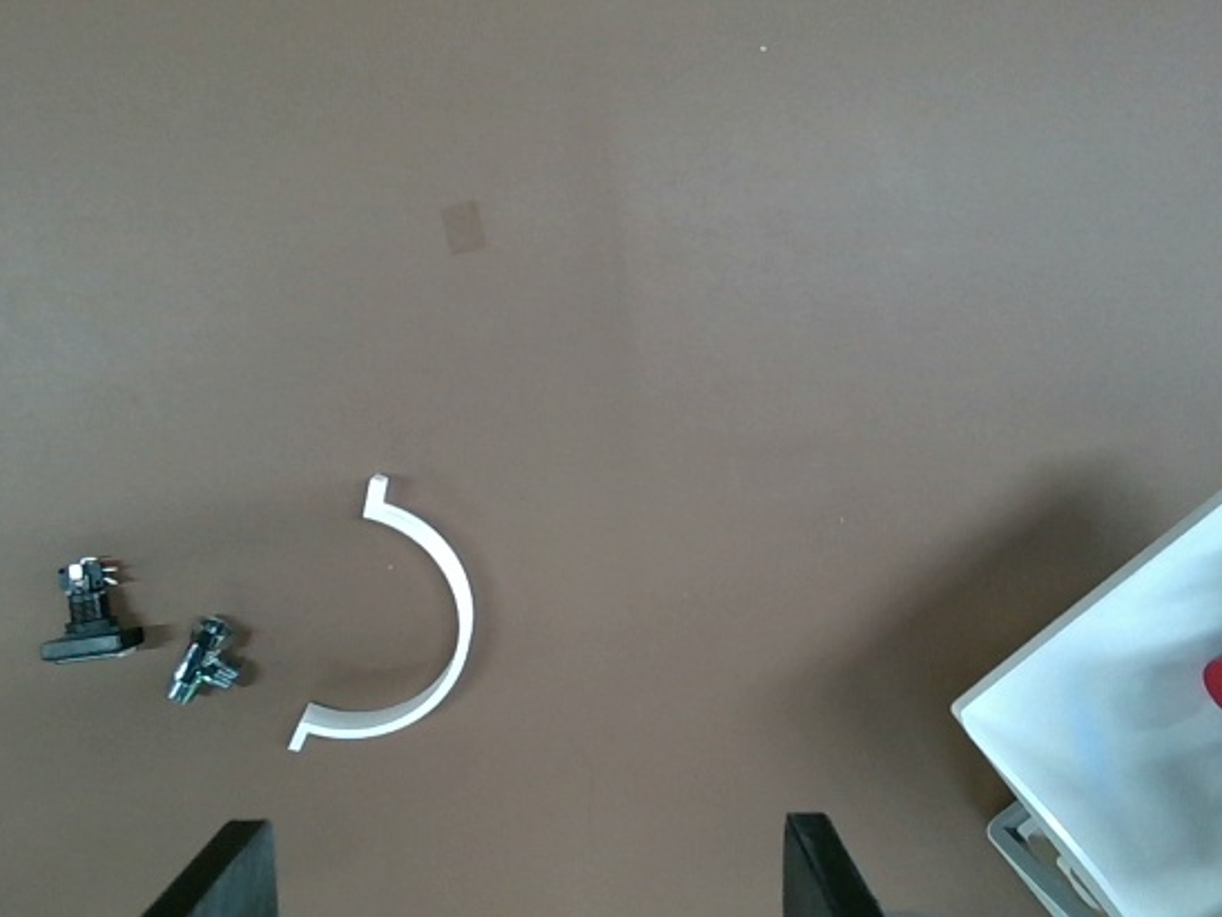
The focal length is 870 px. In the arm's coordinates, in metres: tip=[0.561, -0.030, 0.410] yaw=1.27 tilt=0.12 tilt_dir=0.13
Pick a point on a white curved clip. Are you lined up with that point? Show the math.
White curved clip: at (464, 619)
Going straight down, the gripper lands at: (539, 478)
Error right in the picture ≈ -0.053 m
Error up in the picture ≈ -0.091 m
Picture right, in the arm's axes = (cos(yaw), sin(yaw)) = (cos(1.27), sin(1.27)) = (0.296, 0.955)
Picture up, in the arm's axes = (-sin(yaw), cos(yaw)) = (-0.955, 0.296)
Move = error right * picture right + error up * picture up = -0.053 * (0.296, 0.955) + (-0.091) * (-0.955, 0.296) = (0.071, -0.078) m
New position = tip + move = (0.561, -0.030) + (0.071, -0.078) = (0.632, -0.108) m
Length of the move = sqrt(0.071^2 + (-0.078)^2) = 0.105 m
Lined up (within 0.02 m)? 0.105 >= 0.02, so no
